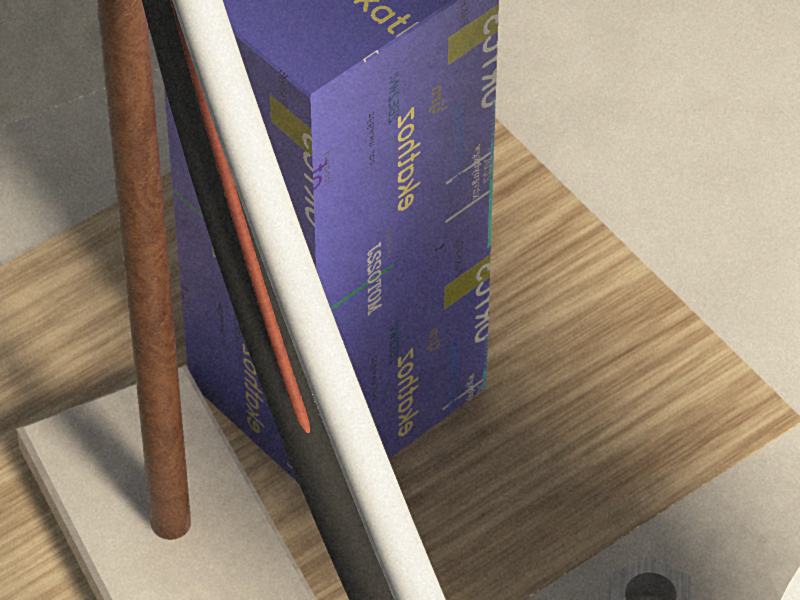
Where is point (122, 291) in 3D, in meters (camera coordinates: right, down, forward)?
(-0.096, -0.003, 1.164)

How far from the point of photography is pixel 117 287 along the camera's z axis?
3.823ft

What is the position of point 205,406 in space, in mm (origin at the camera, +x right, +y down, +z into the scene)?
(-65, 35, 1116)

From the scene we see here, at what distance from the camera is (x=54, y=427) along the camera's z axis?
111.0 centimetres

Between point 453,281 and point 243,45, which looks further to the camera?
point 453,281

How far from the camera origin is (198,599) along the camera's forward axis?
106.8cm

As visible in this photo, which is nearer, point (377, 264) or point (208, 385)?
point (377, 264)

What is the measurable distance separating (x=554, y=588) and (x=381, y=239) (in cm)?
14.1

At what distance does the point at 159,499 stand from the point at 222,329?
6.2 centimetres

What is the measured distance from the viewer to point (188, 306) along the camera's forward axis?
110.2cm

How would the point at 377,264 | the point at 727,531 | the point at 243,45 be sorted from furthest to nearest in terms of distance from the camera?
the point at 727,531 → the point at 377,264 → the point at 243,45

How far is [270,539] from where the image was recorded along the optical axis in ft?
3.550

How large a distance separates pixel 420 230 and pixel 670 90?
0.699ft

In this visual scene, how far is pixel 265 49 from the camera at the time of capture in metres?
0.959

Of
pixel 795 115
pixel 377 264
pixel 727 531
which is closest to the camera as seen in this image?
pixel 377 264

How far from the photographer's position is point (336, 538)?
0.867m

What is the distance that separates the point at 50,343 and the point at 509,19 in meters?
0.221

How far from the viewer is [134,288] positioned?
38.62 inches

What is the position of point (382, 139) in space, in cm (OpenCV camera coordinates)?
(-0.5, -4.7, 98.9)

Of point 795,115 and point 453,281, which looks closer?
point 453,281

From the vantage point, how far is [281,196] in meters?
0.822

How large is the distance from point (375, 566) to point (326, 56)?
0.166 metres

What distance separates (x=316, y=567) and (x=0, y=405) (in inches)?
4.97
